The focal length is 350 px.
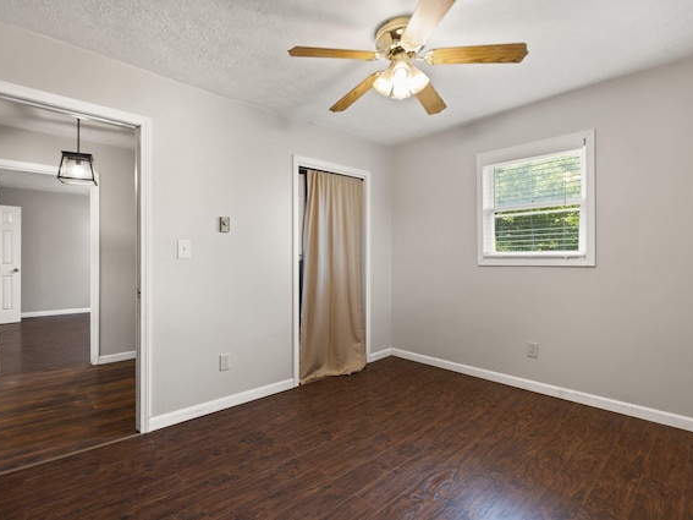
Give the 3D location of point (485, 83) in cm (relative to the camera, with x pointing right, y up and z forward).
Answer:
(105, 134, 267)

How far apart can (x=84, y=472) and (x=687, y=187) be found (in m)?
4.16

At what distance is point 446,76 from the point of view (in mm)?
2557

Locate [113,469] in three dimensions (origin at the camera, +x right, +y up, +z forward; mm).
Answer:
(-1330, -1189, 1938)

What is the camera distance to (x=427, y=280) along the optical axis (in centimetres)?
387

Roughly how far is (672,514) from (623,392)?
1.18 meters

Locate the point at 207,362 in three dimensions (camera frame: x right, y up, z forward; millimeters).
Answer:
(-1094, -804, 2690)

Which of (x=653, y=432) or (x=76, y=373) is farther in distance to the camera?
(x=76, y=373)

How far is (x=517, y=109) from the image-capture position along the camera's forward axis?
3168 millimetres

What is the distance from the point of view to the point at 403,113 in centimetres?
320

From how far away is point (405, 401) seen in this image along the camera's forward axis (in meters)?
2.91

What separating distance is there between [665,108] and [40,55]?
4060mm

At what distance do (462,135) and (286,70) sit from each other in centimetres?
194

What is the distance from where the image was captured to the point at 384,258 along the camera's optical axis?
4149 millimetres

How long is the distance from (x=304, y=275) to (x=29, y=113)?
2943 millimetres

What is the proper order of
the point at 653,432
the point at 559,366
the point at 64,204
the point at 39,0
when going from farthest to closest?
the point at 64,204
the point at 559,366
the point at 653,432
the point at 39,0

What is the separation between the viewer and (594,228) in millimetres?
2778

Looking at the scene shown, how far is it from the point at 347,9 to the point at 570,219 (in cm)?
238

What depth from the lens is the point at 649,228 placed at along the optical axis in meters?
2.56

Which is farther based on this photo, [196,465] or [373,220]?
[373,220]

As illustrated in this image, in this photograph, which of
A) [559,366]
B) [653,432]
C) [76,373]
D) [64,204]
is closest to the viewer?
[653,432]

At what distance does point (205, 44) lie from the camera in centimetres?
212

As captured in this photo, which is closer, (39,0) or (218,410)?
(39,0)
